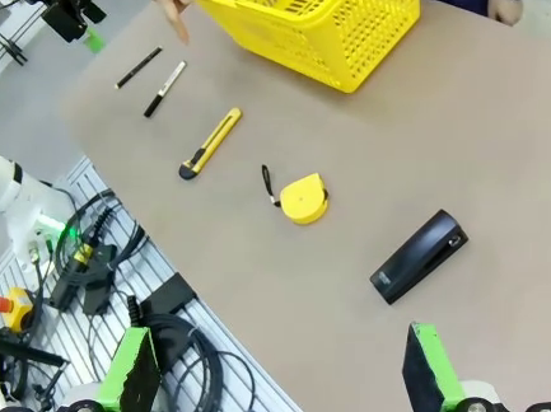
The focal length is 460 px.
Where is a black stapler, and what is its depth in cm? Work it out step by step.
Location: (442, 237)
Edge pixels: (379, 292), (456, 223)
Size in pixels = √((456 - 379)² + (292 - 223)²) = 103 px
Physical size ≈ 11.1 cm
Distance = focal length × physical size / size in pixels = 460 × 11.1 / 103 = 49.6 cm
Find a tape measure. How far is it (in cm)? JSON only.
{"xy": [303, 200], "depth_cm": 59.3}
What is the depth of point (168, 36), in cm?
98.2
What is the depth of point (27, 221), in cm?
95.6
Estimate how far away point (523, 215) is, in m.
0.48
